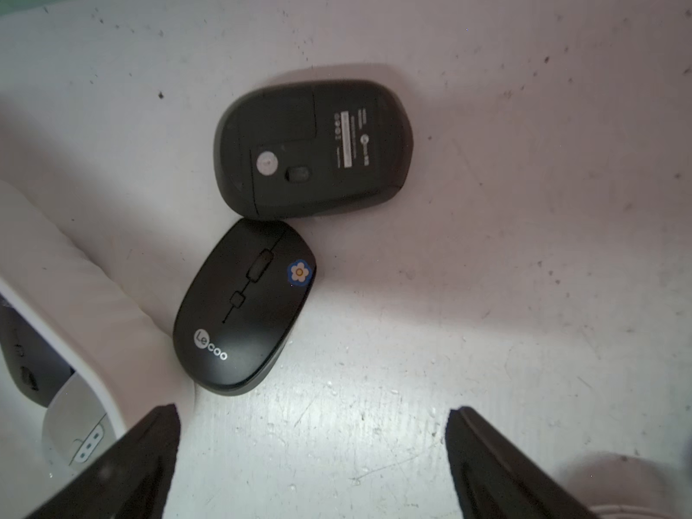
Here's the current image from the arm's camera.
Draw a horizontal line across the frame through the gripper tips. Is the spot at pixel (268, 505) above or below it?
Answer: In the frame, the spot at pixel (268, 505) is below the gripper tips.
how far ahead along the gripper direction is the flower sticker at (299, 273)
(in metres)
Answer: 0.069 metres in the pointing direction.
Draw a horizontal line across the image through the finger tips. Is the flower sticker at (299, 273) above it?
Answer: Yes.
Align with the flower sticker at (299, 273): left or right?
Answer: Going by the photo, left.
